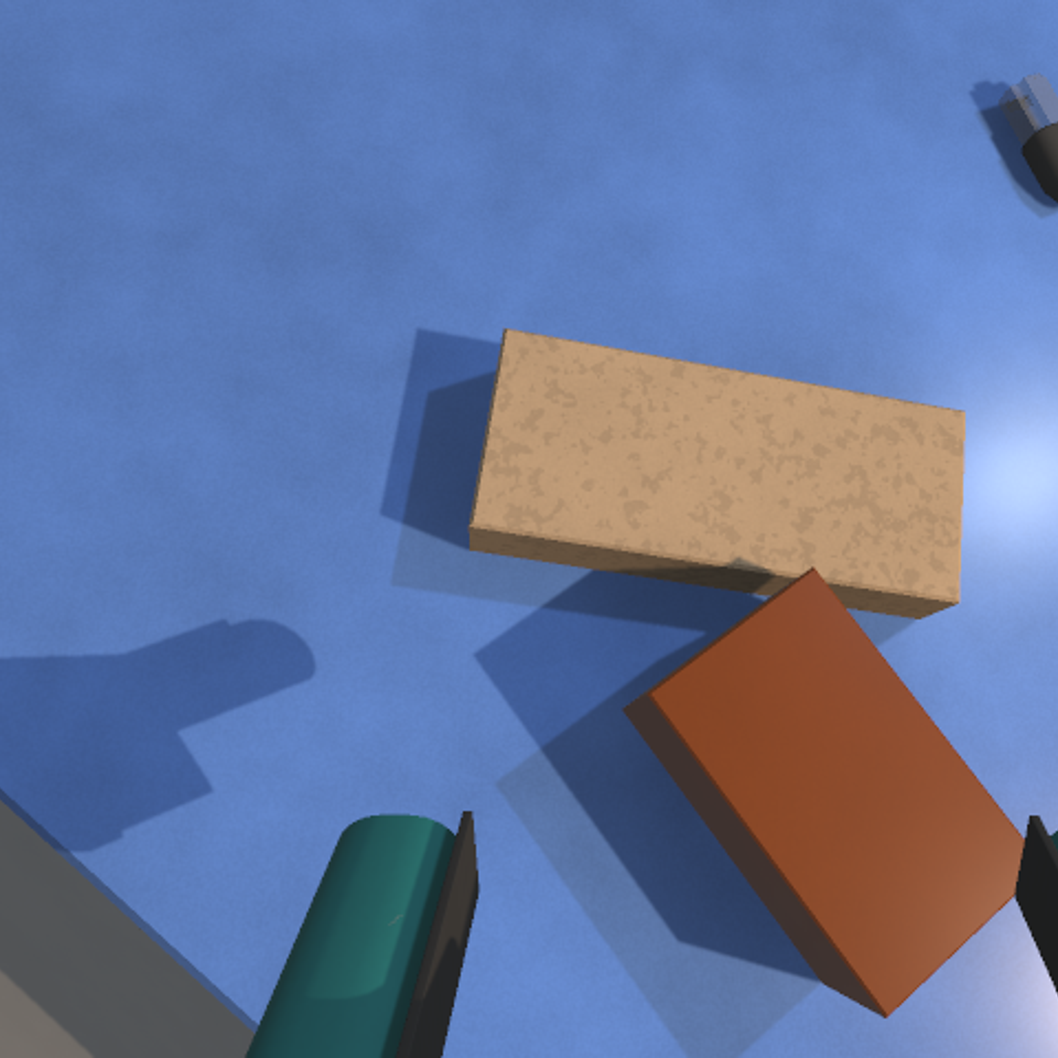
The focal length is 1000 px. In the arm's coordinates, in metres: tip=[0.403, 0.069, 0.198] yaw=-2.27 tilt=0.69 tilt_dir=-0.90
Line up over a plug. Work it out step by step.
Plug: at (1052, 142)
Spot straight below the gripper: (620, 825)
Gap right in the image ≈ 0.109 m
Gap up in the image ≈ 0.172 m
Image right, in the arm's axes = (cos(yaw), sin(yaw)) = (cos(-2.27), sin(-2.27)) = (-0.644, -0.765)
Image up, in the arm's axes = (-sin(yaw), cos(yaw)) = (0.765, -0.644)
Move = gap right × image right + gap up × image up = 0.109 × (-0.644, -0.765) + 0.172 × (0.765, -0.644) = (0.061, -0.194) m
Goal = tip + move = (0.403, 0.069) + (0.061, -0.194) = (0.464, -0.125) m
Length of the move = √(0.061² + (-0.194)²) = 0.203 m
Lined up to begin with (within 0.02 m)? 0.203 ≥ 0.02, so no
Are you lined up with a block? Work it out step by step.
Block: at (834, 794)
Spot straight below the gripper: (620, 825)
Gap right in the image ≈ 0.034 m
Gap up in the image ≈ 0.006 m
Image right, in the arm's axes = (cos(yaw), sin(yaw)) = (cos(-2.27), sin(-2.27)) = (-0.644, -0.765)
Image up, in the arm's axes = (-sin(yaw), cos(yaw)) = (0.765, -0.644)
Move = gap right × image right + gap up × image up = 0.034 × (-0.644, -0.765) + 0.006 × (0.765, -0.644) = (-0.017, -0.030) m
Goal = tip + move = (0.403, 0.069) + (-0.017, -0.030) = (0.386, 0.039) m
Length of the move = √((-0.017)² + (-0.030)²) = 0.034 m
Lined up (within 0.02 m)? 0.034 ≥ 0.02, so no
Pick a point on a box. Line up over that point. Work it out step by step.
Box: at (719, 477)
Spot straight below the gripper: (620, 825)
Gap right in the image ≈ 0.017 m
Gap up in the image ≈ 0.071 m
Image right, in the arm's axes = (cos(yaw), sin(yaw)) = (cos(-2.27), sin(-2.27)) = (-0.644, -0.765)
Image up, in the arm's axes = (-sin(yaw), cos(yaw)) = (0.765, -0.644)
Move = gap right × image right + gap up × image up = 0.017 × (-0.644, -0.765) + 0.071 × (0.765, -0.644) = (0.043, -0.059) m
Goal = tip + move = (0.403, 0.069) + (0.043, -0.059) = (0.446, 0.010) m
Length of the move = √(0.043² + (-0.059)²) = 0.073 m
Lined up to begin with (within 0.02 m)? 0.073 ≥ 0.02, so no
